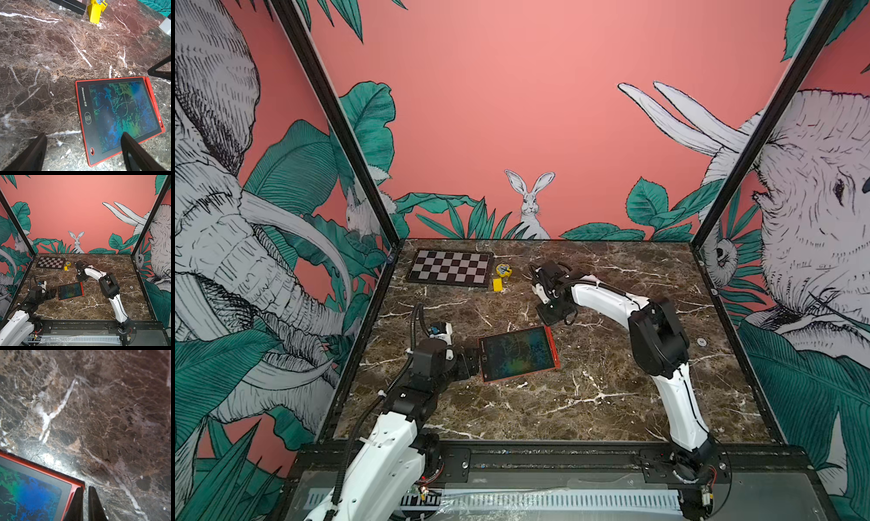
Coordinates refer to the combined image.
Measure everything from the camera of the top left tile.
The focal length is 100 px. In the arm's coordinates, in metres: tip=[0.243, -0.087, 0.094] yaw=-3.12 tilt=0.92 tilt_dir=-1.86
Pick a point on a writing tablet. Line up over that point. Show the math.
Writing tablet: at (119, 112)
Where the gripper would land: (65, 132)
Error right in the image ≈ 0.115 m
Error up in the image ≈ 0.035 m
Image right, in the arm's axes = (cos(yaw), sin(yaw)) = (cos(-3.12), sin(-3.12)) = (-1.000, -0.022)
Image up, in the arm's axes = (-sin(yaw), cos(yaw)) = (0.022, -1.000)
Move = error right × image right + error up × image up = 0.115 × (-1.000, -0.022) + 0.035 × (0.022, -1.000) = (-0.114, -0.038) m
Goal = tip + move = (0.243, -0.087) + (-0.114, -0.038) = (0.129, -0.125) m
Distance to move = √((-0.114)² + (-0.038)²) = 0.120 m
Lined up before moving (within 0.02 m)? 0.120 ≥ 0.02, so no
